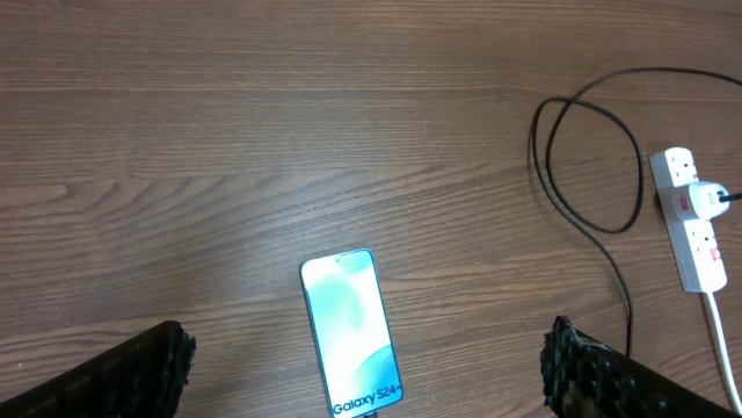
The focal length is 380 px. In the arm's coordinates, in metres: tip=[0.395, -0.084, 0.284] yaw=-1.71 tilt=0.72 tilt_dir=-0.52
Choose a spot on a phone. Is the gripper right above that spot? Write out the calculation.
Phone: at (339, 276)
Spot straight below the gripper: (276, 300)
Offset right in the image ≈ 0.059 m
Offset up in the image ≈ 0.024 m
Image right, in the arm's axes = (cos(yaw), sin(yaw)) = (cos(-1.71), sin(-1.71)) = (-0.139, -0.990)
Image up, in the arm's axes = (-sin(yaw), cos(yaw)) = (0.990, -0.139)
Move = offset right · image right + offset up · image up = 0.059 · (-0.139, -0.990) + 0.024 · (0.990, -0.139) = (0.016, -0.062) m
Goal = tip + move = (0.395, -0.084) + (0.016, -0.062) = (0.411, -0.146) m
Length of the move = √(0.016² + (-0.062)²) = 0.064 m
Lined up (within 0.02 m)? 0.064 ≥ 0.02, so no
